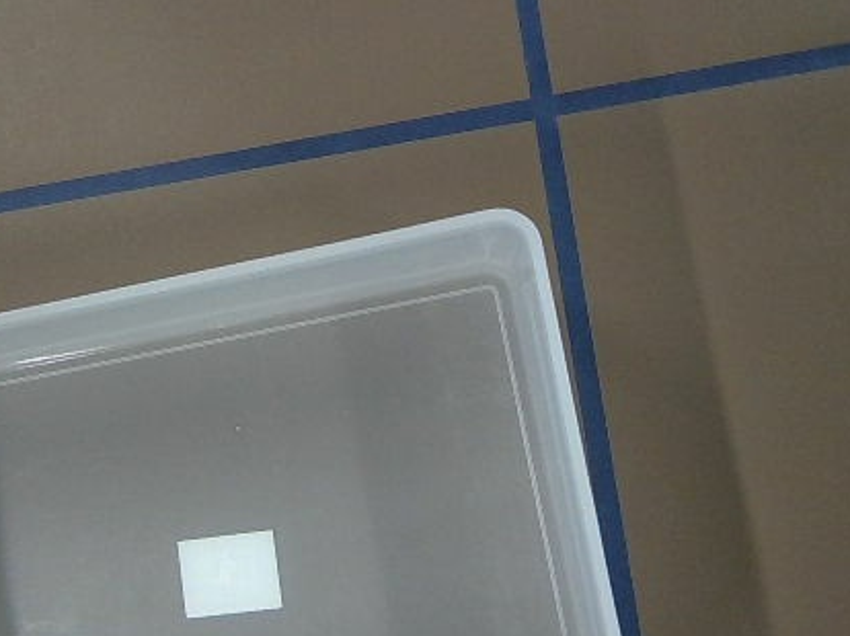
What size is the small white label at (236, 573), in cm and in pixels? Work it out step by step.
True size ~ 4.5 cm
Edges: (182, 580), (278, 569)
Size in the image = sqrt((278 - 182)**2 + (580 - 569)**2) = 97 px
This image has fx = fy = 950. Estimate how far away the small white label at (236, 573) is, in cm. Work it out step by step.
Distance = focal length * true size / size in the image = 950 * 4.5 / 97 = 44.1 cm
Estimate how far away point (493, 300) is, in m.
0.43
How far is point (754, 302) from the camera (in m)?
0.42
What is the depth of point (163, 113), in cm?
45.4
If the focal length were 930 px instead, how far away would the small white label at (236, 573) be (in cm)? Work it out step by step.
Distance = focal length * true size / size in the image = 930 * 4.5 / 97 = 43.1 cm
